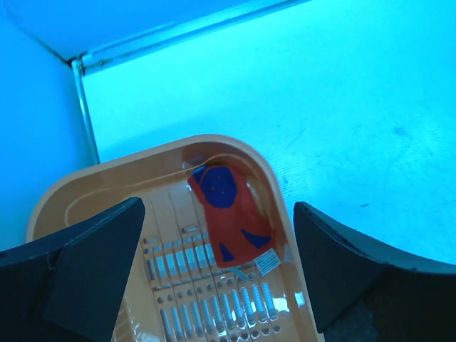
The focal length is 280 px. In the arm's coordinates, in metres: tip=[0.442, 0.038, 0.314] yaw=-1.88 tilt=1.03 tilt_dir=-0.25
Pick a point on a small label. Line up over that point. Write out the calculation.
Small label: pixel (268, 260)
Going straight down, the gripper lands at: (241, 211)
Offset right in the picture ≈ 0.034 m
Offset up in the picture ≈ -0.061 m
Picture right, in the arm's axes = (cos(yaw), sin(yaw)) = (cos(-1.88), sin(-1.88)) = (-0.304, -0.953)
Picture up, in the arm's axes = (-sin(yaw), cos(yaw)) = (0.953, -0.304)
Move = offset right × picture right + offset up × picture up = 0.034 × (-0.304, -0.953) + (-0.061) × (0.953, -0.304) = (-0.068, -0.014) m
Target = tip + move = (0.442, 0.038) + (-0.068, -0.014) = (0.374, 0.024) m
Length of the move = √((-0.068)² + (-0.014)²) = 0.069 m
Already lined up (within 0.02 m)? 0.069 ≥ 0.02, so no
